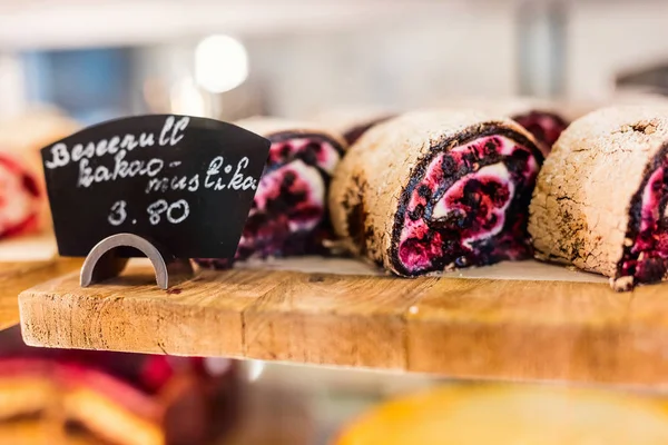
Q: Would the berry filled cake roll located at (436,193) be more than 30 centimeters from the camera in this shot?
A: yes
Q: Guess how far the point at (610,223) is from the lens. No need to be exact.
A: 42 centimeters
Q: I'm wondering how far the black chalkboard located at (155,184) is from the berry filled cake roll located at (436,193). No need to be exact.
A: 12 centimeters
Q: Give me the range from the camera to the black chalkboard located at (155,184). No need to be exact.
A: 46 centimeters
